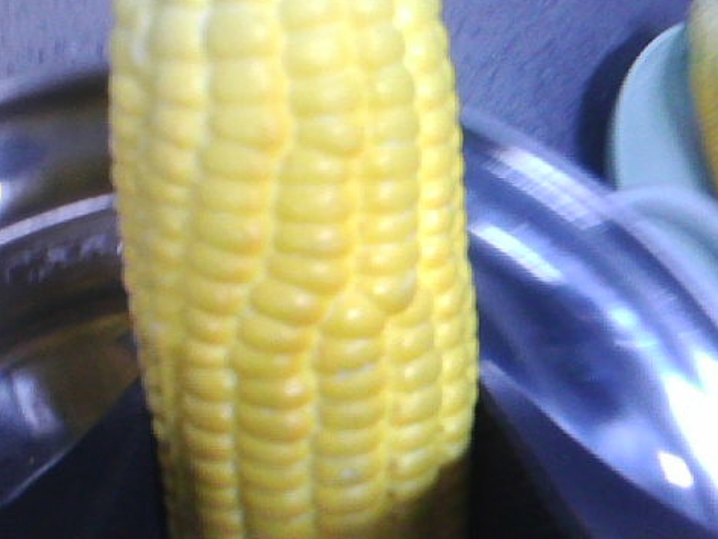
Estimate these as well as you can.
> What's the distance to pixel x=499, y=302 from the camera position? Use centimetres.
17.1 cm
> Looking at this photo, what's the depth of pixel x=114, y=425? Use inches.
3.8 in
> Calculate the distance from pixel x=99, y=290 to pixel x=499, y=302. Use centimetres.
8.9 cm
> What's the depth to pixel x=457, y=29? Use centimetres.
34.2 cm
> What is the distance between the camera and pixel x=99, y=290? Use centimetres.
16.1 cm
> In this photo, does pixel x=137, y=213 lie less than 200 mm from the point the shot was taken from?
yes
